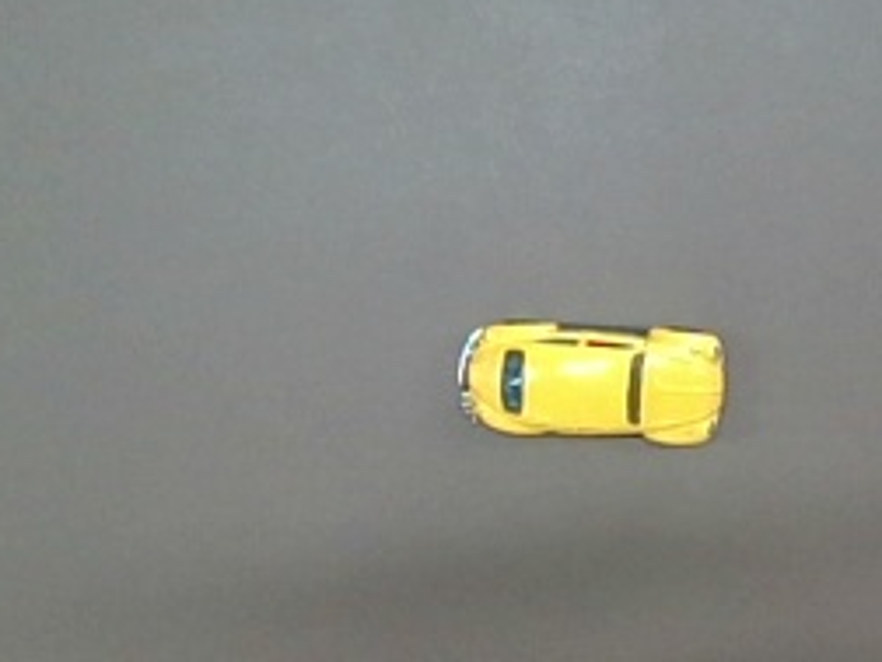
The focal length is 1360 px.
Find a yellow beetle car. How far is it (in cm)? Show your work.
Position in the image: (530, 376)
Opposite edges: (459, 376), (721, 389)
Size in the image = √((721 - 459)² + (389 - 376)²) = 262 px
True size ≈ 10.9 cm
Depth = focal length × true size / size in the image = 1360 × 10.9 / 262 = 56.6 cm
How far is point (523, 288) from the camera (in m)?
0.576
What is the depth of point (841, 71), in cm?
56.5
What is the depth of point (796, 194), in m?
0.573
